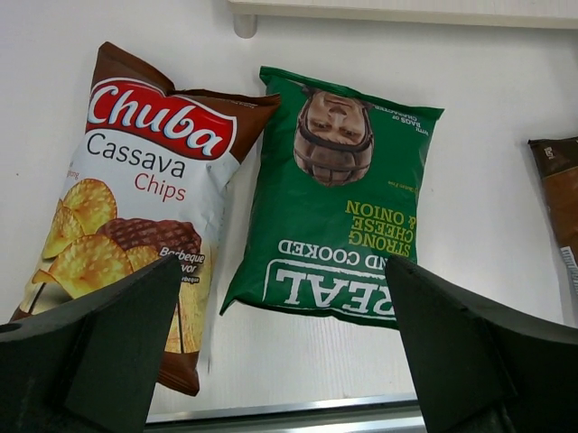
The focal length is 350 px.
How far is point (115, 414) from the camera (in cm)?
9.1
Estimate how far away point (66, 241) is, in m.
0.277
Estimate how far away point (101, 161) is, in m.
0.280
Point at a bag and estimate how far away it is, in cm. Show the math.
Location: (344, 153)
Opposite edges: (314, 315), (351, 89)
Size in the image = √((351 - 314)² + (315 - 89)²) = 229 px
Physical size ≈ 22.4 cm
Distance from the camera = focal length · physical size / size in the image = 350 · 22.4 / 229 = 34.2 cm
